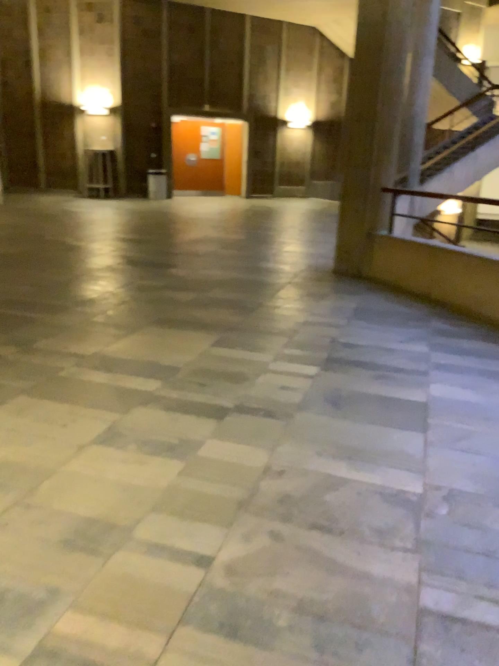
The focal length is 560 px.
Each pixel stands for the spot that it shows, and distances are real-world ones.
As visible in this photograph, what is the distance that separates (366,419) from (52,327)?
2.30 m

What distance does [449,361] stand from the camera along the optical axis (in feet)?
11.3

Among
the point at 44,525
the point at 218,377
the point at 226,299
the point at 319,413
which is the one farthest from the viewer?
the point at 226,299

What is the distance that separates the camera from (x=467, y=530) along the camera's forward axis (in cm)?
188

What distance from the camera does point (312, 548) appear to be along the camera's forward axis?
1.77 metres

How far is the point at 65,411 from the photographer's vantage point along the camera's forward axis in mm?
2654

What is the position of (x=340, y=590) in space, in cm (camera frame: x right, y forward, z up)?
(26, 160, -76)

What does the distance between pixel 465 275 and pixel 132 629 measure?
3.81 m

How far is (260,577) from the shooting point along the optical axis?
5.38 feet

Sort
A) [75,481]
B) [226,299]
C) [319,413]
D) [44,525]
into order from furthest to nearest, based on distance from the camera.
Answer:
[226,299], [319,413], [75,481], [44,525]

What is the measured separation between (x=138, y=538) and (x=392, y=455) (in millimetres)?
1119

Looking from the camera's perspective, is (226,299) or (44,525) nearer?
(44,525)

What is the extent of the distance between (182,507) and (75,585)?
1.51 ft

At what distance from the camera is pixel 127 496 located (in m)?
2.01

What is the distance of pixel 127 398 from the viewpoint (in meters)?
2.81

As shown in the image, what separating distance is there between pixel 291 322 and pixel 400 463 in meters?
1.96

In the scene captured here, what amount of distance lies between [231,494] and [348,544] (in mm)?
461

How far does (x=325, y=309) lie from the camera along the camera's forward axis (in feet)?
14.9

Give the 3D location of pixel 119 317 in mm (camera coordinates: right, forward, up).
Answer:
(-949, 4109, 61)

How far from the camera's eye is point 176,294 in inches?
188

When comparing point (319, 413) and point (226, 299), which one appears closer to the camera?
point (319, 413)

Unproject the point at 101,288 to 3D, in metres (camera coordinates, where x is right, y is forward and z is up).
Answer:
(-1.28, 4.86, 0.32)
